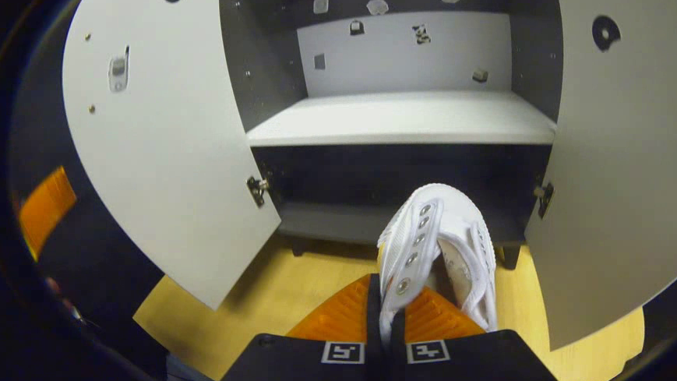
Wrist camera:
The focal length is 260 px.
- Depth of the spot at pixel (555, 13) from the viewer? Reply in plain English.
- 14.7 centimetres from the camera.
- Depth of the spot at pixel (233, 161) from the viewer? Reply in plain English.
- 36.6 centimetres from the camera.
- Depth of the spot at pixel (223, 38) from the viewer? Reply in plain English.
- 29.3 centimetres from the camera.
- Depth of the spot at pixel (382, 52) from the viewer? Reply in plain English.
- 46.7 centimetres from the camera.
- Depth of the spot at pixel (397, 155) from the viewer? Reply in plain English.
- 59.7 centimetres from the camera.
- Depth of the spot at pixel (245, 323) from the viewer? Reply in plain English.
- 42.6 centimetres from the camera.
- What is the depth value of the spot at pixel (495, 280)? Reply in plain English.
- Looks like 38.9 centimetres.
- What is the Euclidean distance between the spot at pixel (397, 155) and the spot at pixel (495, 280)? Reply in plain English.
- About 40.1 centimetres apart.
